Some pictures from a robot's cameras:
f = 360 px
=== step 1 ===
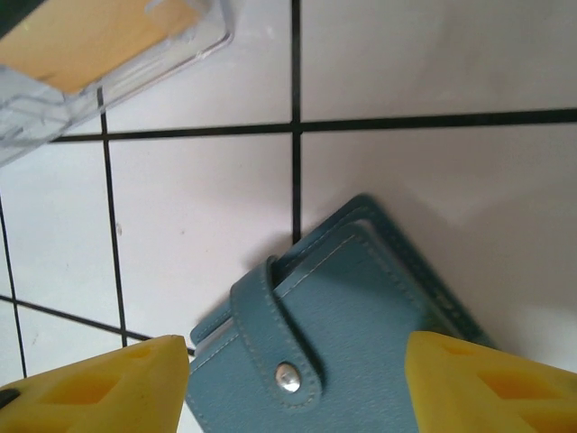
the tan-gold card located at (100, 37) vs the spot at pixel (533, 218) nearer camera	the spot at pixel (533, 218)
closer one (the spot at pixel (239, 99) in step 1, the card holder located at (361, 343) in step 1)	the card holder located at (361, 343) in step 1
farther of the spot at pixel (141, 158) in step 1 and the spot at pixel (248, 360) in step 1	the spot at pixel (141, 158) in step 1
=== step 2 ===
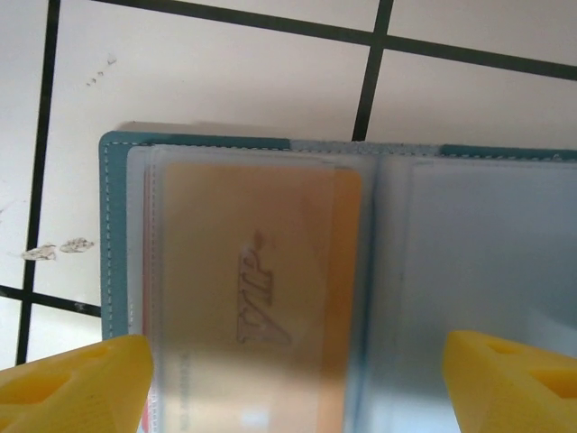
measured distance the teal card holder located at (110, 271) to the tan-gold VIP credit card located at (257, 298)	2 inches
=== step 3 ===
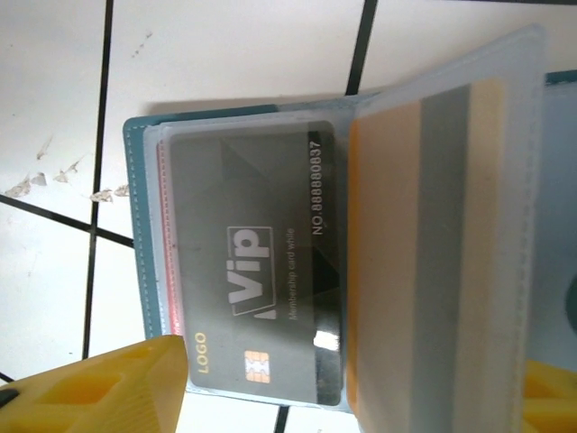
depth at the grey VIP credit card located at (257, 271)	4 inches
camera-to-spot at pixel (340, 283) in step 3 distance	4 inches
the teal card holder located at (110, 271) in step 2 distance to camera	4 inches
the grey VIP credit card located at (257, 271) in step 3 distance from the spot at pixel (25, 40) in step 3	6 inches
